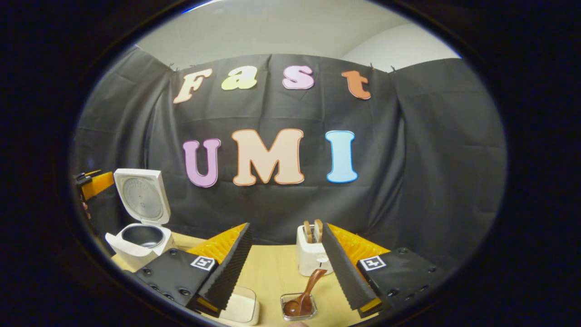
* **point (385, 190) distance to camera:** 727 millimetres
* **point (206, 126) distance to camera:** 669 millimetres
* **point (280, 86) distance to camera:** 755 millimetres
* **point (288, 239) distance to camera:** 724 millimetres
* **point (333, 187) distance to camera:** 745 millimetres
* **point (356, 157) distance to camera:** 767 millimetres
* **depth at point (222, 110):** 681 millimetres
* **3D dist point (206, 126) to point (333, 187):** 784 millimetres
